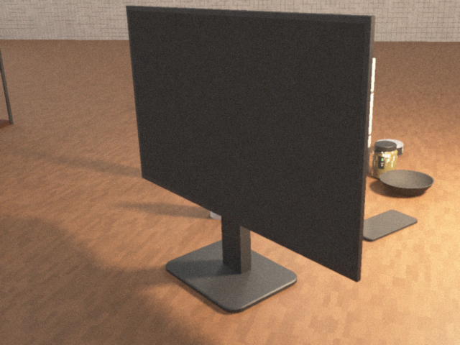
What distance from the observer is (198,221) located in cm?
126.6

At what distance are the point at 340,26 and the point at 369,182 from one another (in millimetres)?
832

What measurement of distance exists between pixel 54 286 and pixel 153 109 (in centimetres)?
39.0

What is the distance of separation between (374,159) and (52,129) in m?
1.23

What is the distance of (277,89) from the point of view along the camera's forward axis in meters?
0.81

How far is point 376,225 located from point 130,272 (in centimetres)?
54.0

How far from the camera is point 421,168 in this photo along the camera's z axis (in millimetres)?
1546

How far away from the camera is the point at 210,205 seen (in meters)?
1.02

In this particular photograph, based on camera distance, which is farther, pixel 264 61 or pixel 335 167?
pixel 264 61

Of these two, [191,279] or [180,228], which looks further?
[180,228]

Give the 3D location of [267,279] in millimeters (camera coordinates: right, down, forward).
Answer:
(69, 196, 995)

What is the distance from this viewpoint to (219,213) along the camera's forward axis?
1006 millimetres

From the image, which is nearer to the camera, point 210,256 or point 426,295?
point 426,295

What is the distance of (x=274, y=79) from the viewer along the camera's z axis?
2.647ft

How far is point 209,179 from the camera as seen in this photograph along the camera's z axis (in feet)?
3.29

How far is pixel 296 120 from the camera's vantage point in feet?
2.60

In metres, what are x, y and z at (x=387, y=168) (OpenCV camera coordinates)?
(0.420, -0.011, 1.452)

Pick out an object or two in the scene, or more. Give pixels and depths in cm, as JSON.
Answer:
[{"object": "monitor", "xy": [256, 136], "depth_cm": 87.0}, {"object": "phone", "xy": [386, 224], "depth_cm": 119.7}]
